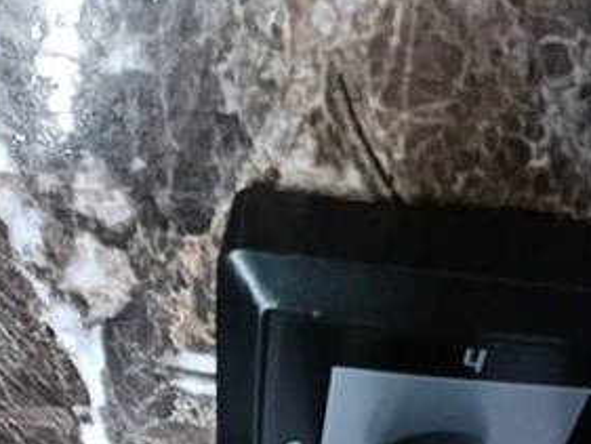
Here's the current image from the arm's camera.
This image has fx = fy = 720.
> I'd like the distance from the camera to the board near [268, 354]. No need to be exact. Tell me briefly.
Depth: 8 centimeters.
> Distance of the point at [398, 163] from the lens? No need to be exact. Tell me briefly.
9 centimeters.
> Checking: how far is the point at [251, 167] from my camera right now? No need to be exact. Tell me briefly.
About 9 centimeters.
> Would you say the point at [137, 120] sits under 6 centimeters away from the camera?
no
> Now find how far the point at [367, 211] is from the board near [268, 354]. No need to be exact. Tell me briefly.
Around 2 centimeters.
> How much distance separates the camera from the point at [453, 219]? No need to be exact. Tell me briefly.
Around 9 centimeters.
